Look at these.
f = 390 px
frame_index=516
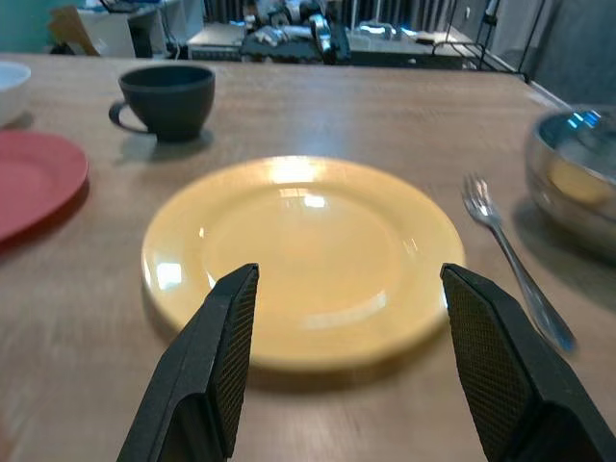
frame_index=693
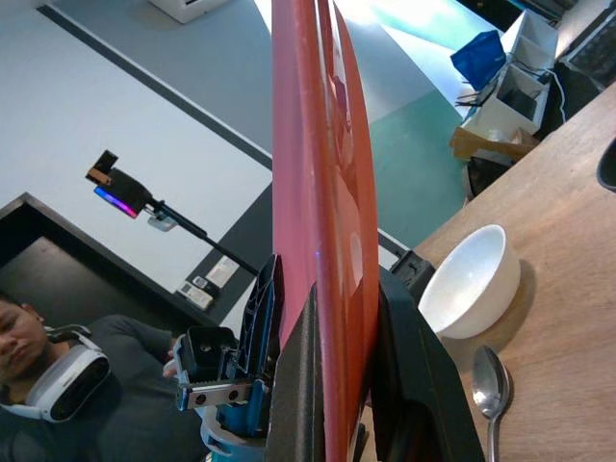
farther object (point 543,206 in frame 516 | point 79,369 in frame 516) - Point 543,206 in frame 516.
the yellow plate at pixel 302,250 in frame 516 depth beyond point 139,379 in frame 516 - 7.5 centimeters.
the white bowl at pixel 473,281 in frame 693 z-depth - 47.2 centimeters.
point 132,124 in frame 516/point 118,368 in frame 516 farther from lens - Point 132,124 in frame 516.
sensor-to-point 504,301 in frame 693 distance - 37.2 centimeters.
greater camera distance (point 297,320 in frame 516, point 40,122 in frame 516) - Point 40,122 in frame 516.
